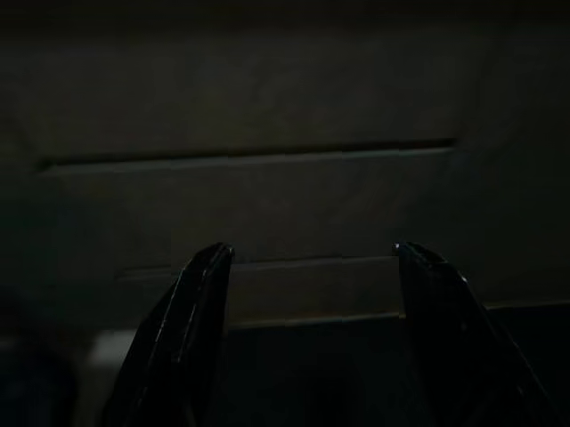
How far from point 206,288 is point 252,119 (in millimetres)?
285

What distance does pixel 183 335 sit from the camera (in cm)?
7.0

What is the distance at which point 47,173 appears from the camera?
14.19 inches

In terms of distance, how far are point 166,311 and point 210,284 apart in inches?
0.48

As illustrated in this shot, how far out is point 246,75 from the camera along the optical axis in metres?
0.309

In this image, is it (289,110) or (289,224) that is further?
(289,224)

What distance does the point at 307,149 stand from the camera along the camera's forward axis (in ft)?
1.272

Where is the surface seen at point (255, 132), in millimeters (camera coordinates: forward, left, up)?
(359, 34, 76)

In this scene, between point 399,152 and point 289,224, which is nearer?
point 399,152

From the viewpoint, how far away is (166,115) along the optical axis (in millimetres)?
327

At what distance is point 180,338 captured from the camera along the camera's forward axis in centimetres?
6.9

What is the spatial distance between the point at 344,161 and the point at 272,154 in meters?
0.083

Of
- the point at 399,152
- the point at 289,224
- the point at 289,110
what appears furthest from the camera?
the point at 289,224

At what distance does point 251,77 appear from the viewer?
0.312m

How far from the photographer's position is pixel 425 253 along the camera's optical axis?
0.310 feet

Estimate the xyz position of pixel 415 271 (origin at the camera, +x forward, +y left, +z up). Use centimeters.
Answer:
(9.4, -3.2, -1.6)

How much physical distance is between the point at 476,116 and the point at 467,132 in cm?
2.1

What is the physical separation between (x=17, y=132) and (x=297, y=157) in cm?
26.0

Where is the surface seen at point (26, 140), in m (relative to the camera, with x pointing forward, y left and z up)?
(0.328, 0.239, 0.063)

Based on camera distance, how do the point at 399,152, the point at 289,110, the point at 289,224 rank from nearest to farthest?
the point at 289,110
the point at 399,152
the point at 289,224

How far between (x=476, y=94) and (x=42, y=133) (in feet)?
1.355

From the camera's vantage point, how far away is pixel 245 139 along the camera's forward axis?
0.363 metres
